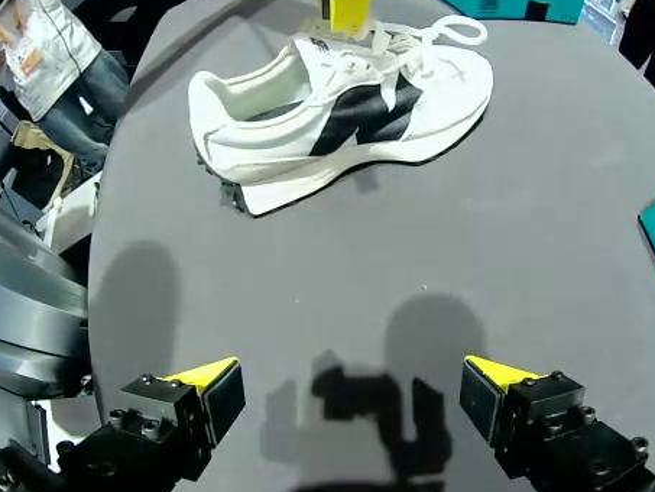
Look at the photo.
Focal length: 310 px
(1) how far away is the spot at pixel x=279, y=25 from the camera in this shot
Solution: Approx. 0.427m
(2) distance camera the spot at pixel x=110, y=290
Solution: Approx. 0.274m
(3) Let me know the depth of the spot at pixel x=279, y=16.
Solution: Approx. 0.445m
(4) Along the viewing direction, how far away is the spot at pixel x=106, y=232?
Solution: Approx. 0.308m
